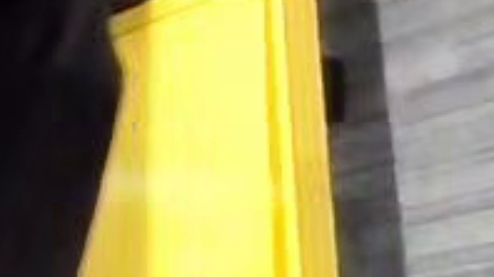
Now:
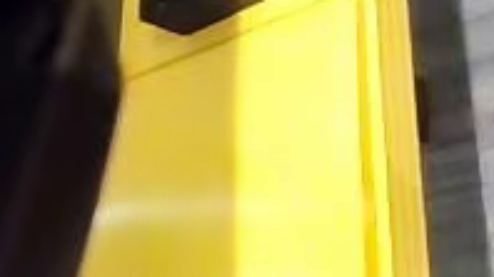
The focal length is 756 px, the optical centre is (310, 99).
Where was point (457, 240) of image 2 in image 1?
[372, 214]
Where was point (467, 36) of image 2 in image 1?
[381, 18]
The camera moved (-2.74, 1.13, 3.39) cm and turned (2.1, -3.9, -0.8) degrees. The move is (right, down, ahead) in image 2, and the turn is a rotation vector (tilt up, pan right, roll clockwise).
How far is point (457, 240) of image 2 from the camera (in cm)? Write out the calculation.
Same point in image 1: (372, 214)
Lens distortion: small
Corrected for the turn = (372, 214) rotated by (-2.1, 3.9, 0.8) degrees = (423, 245)
Disparity in x = 423 - 457 = -34 px
Pixels from centre = 423 - 310 = 113 px
Depth = (focal length × move right - pixels from centre × move ahead) / disparity = (756 × (-2.74) - 113 × 3.39) / (-34) = (-2071.44 - 383.07) / (-34) = -2454.51 / (-34) = 72.2 cm
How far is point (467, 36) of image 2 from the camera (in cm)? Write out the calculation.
Same point in image 1: (381, 18)
Lens distortion: small
Corrected for the turn = (381, 18) rotated by (-2.1, 3.9, 0.8) degrees = (434, 47)
Disparity in x = 434 - 467 = -33 px
Pixels from centre = 434 - 310 = 124 px
Depth = (focal length × move right - pixels from centre × move ahead) / disparity = (756 × (-2.74) - 124 × 3.39) / (-33) = (-2071.44 - 420.36) / (-33) = -2491.8 / (-33) = 75.5 cm
